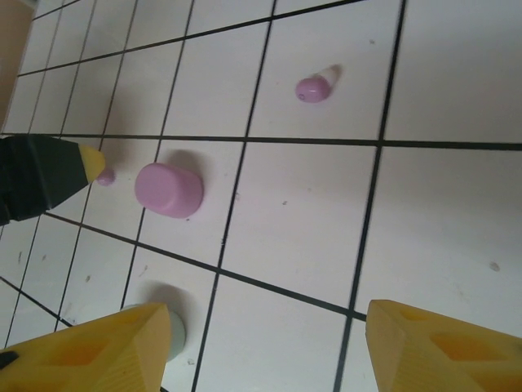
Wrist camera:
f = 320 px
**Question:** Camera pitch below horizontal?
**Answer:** Approximately 56 degrees

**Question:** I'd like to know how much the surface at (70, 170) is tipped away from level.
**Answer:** Approximately 87 degrees

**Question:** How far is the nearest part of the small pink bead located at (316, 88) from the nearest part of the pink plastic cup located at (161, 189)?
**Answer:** Approximately 9.8 cm

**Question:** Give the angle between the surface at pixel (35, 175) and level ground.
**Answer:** Approximately 64 degrees

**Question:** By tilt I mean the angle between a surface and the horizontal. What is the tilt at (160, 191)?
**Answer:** Approximately 8 degrees

